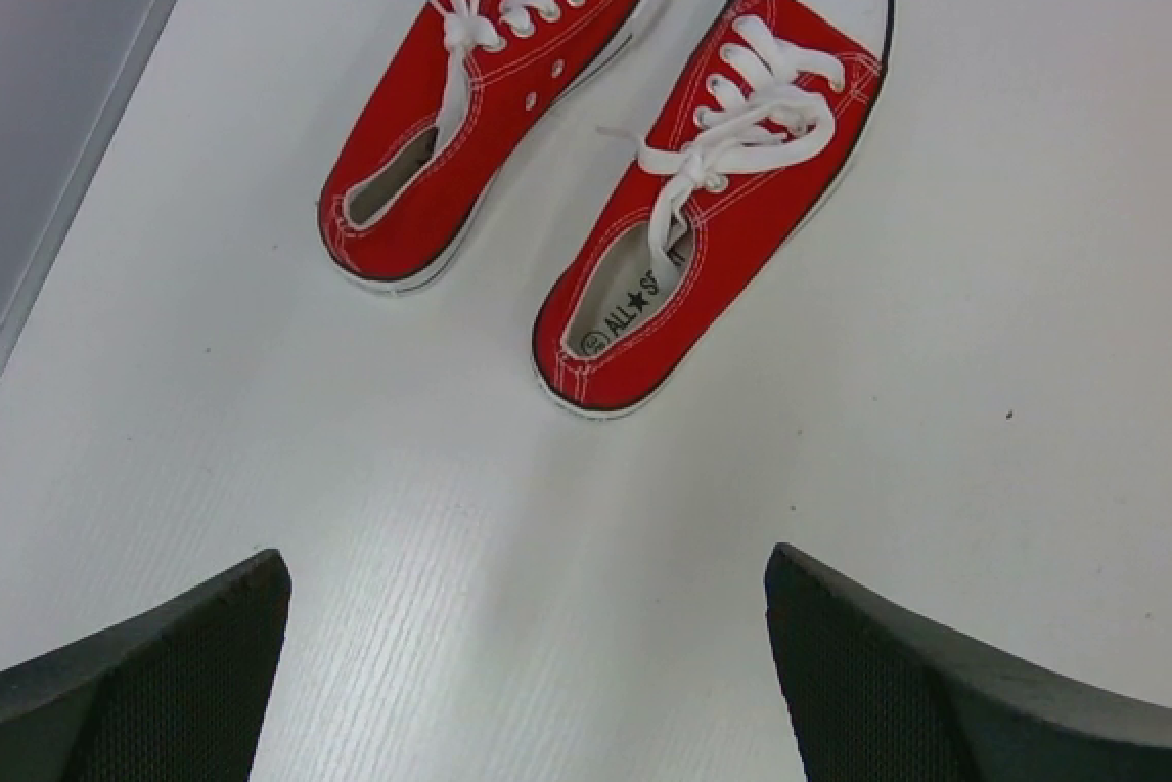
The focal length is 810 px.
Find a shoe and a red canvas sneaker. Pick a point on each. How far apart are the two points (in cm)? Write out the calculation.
Shoe: pixel (502, 41), depth ≈ 32.2 cm
Red canvas sneaker: pixel (751, 142), depth ≈ 32.9 cm
Difference across the image ≈ 10.9 cm
Depth difference = 32.9 - 32.2 = 0.7 cm
Straight-line distance = √(difference across the image² + depth difference²) = √(10.9² + 0.7²) = 10.9 cm
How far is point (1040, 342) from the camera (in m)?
0.375
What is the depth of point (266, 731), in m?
0.354
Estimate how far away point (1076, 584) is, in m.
0.363
